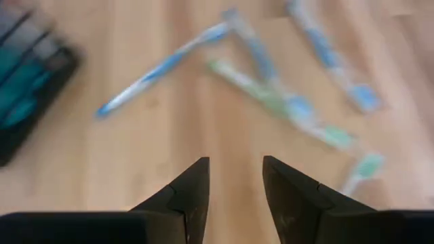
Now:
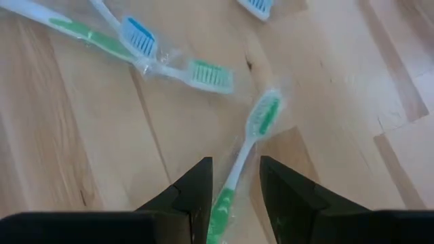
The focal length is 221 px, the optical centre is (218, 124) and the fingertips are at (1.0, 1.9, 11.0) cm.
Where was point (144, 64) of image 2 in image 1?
[301, 122]
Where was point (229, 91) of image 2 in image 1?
[346, 148]
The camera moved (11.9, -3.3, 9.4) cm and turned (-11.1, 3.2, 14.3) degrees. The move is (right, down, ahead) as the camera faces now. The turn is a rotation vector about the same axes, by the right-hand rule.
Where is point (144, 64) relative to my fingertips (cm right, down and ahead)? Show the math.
In image 1: (301, 122)
Lens distortion: small
With the camera's turn undone = (301, 122) rotated by (11.1, -3.2, -14.3) degrees = (281, 60)
Shift in x = 281 − 144 = 137 px
Pixels from centre = 281 − 218 = 63 px
Depth = (focal length × move right − pixels from centre × move ahead) / shift = (221 × 11.9 − 63 × 9.4) / 137 = (2629.9 − 592.2) / 137 = 2037.7 / 137 = 14.9 cm
Right of the camera = (x − centre x) × depth / focal length = (144 − 218) × 14.9 / 221 = -5.0 cm
Down from the camera = (y − centre y) × depth / focal length = (64 − 124) × 14.9 / 221 = -4.0 cm
Offset = (right, down, depth) − fingertips = (-5.0, -4.0, 14.9) − (1.0, 1.9, 11.0) = (-6.0, -5.9, 3.9) cm
Would closing now pinch that exact spot? no
